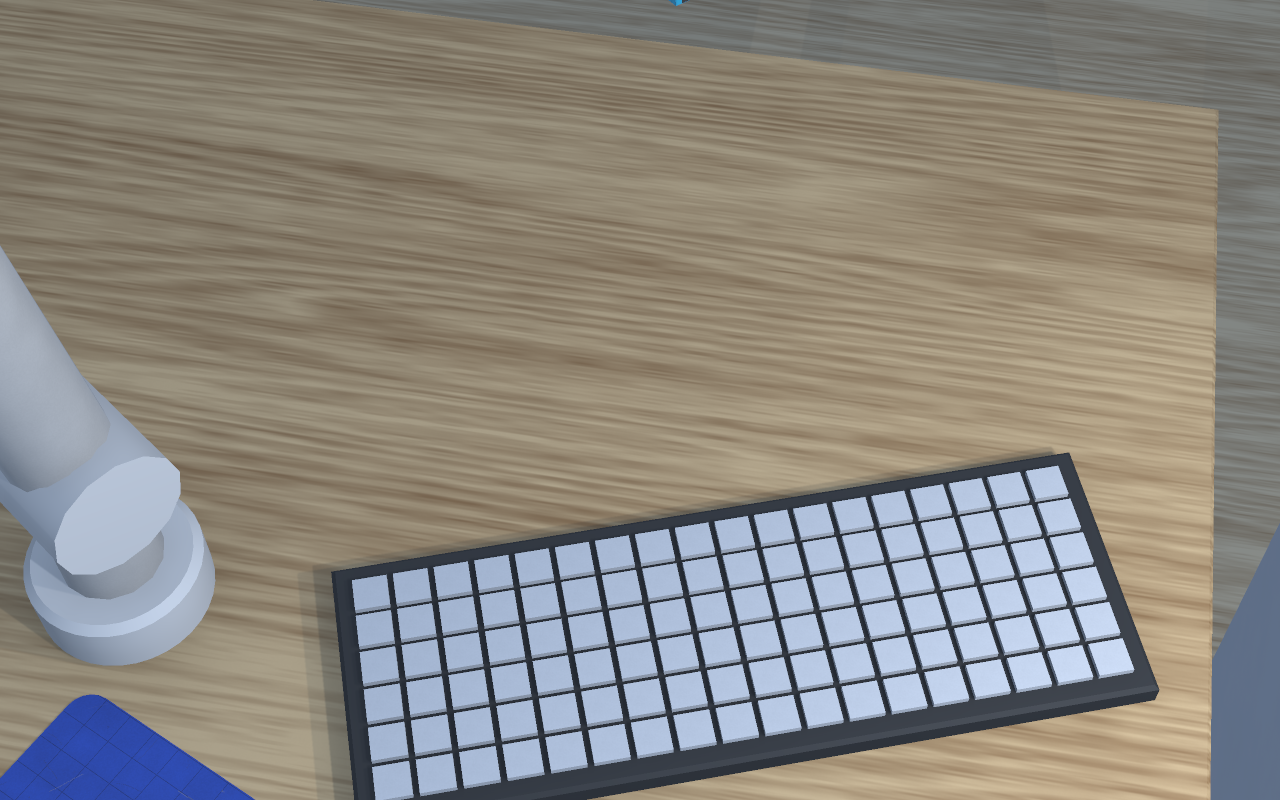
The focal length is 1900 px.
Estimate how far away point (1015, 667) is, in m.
0.849
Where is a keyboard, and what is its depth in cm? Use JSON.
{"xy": [734, 639], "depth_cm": 85.9}
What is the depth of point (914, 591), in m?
0.873
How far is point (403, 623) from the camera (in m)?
0.866
